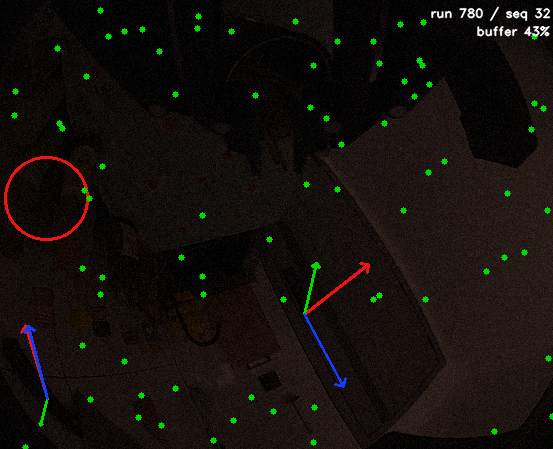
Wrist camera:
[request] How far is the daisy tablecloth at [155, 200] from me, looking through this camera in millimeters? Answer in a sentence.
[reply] The z-distance from the camera to the daisy tablecloth at [155, 200] is 386 millimetres.
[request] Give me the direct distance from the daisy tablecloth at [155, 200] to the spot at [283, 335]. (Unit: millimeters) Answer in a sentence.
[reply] Going straight from the daisy tablecloth at [155, 200] to the spot at [283, 335] covers 879 millimetres.
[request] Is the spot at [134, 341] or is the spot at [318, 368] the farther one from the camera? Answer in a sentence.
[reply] Out of the spot at [134, 341] and the spot at [318, 368], the one further from the camera is the spot at [318, 368].
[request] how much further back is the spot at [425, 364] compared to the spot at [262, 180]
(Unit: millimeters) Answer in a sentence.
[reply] The additional distance from the camera to the spot at [425, 364], beyond the spot at [262, 180], is 456 millimetres.
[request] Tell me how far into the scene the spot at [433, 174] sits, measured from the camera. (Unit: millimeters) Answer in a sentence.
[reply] Looking through the camera, the spot at [433, 174] is about 1071 millimetres away.
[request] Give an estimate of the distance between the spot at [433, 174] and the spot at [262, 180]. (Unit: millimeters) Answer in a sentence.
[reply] The distance separating the spot at [433, 174] and the spot at [262, 180] is roughly 1192 millimetres.
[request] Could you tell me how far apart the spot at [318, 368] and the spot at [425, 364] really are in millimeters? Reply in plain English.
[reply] Straight-line distance, the spot at [318, 368] to the spot at [425, 364]: 869 millimetres.
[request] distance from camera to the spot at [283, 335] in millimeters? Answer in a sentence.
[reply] In camera coordinates, the spot at [283, 335] has a depth of 949 millimetres.
